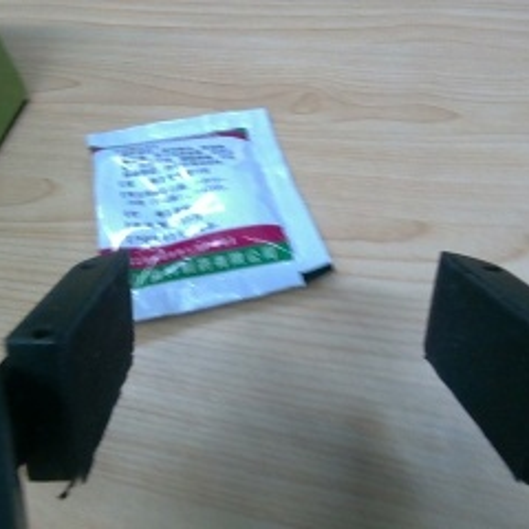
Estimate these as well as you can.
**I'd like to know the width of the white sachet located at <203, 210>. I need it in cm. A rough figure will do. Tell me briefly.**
The span of the white sachet located at <203, 210> from edge to edge is 7 centimeters.

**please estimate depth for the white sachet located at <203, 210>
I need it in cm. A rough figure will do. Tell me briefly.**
Measured from the camera, the white sachet located at <203, 210> is 16 centimeters away.

